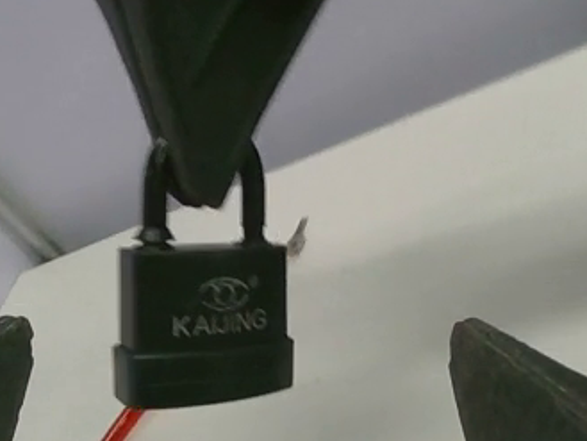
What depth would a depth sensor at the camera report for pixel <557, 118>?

Close to 50.1 cm.

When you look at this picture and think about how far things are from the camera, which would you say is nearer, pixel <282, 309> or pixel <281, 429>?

Pixel <282, 309> is the nearer one.

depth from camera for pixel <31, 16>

Approximately 65.8 cm.

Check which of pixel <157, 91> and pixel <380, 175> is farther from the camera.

It would be pixel <380, 175>.

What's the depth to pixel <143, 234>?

Depth: 20.7 cm.

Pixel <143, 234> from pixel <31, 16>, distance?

It's about 53.5 cm.

